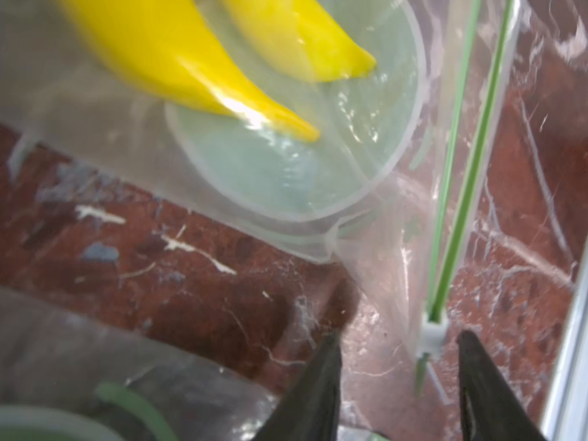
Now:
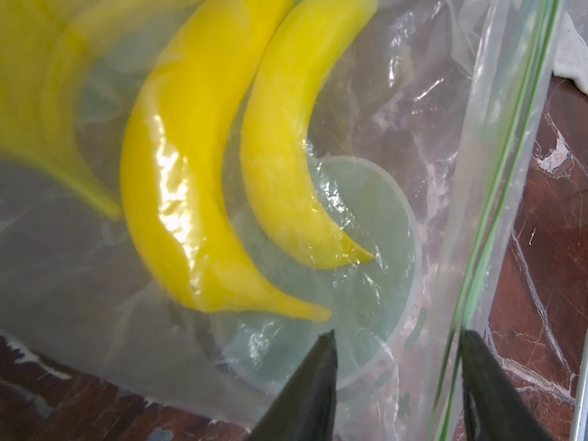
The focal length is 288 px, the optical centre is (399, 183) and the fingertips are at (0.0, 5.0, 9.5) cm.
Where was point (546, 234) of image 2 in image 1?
[558, 123]
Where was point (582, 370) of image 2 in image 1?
[583, 260]
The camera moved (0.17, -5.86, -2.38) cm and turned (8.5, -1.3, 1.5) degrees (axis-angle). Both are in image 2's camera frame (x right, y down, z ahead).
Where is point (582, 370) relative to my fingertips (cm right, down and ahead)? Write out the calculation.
Match in image 1: (583, 260)
Lens distortion: small, but non-square pixels can throw off triangulation
Depth ≈ 23.7 cm
Right of the camera ≈ 15.1 cm
Down from the camera ≈ 14.5 cm
Offset = (right, down, depth) - fingertips = (15.1, 14.5, 23.7) - (0.0, 5.0, 9.5) = (15.1, 9.5, 14.2) cm
Would closing now pinch that exact spot? no
